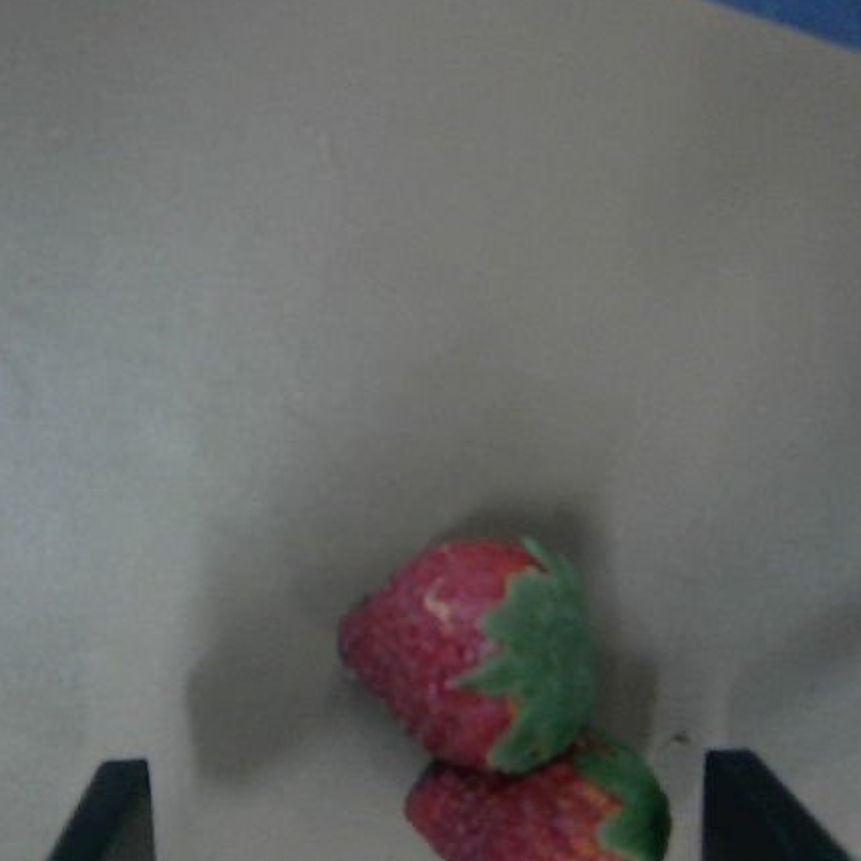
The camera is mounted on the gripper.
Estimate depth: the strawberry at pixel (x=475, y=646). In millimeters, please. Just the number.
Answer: 121
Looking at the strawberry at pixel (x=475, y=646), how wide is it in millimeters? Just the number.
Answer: 33
